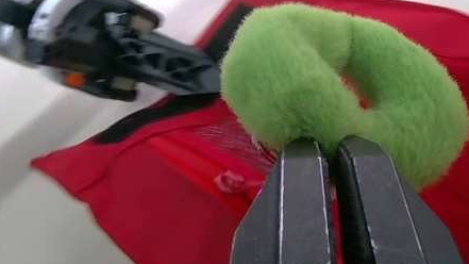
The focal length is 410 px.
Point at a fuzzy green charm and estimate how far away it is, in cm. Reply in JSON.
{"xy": [291, 54], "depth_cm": 10.0}
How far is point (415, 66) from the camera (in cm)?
10.8
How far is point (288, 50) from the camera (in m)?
0.100
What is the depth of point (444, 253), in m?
0.061
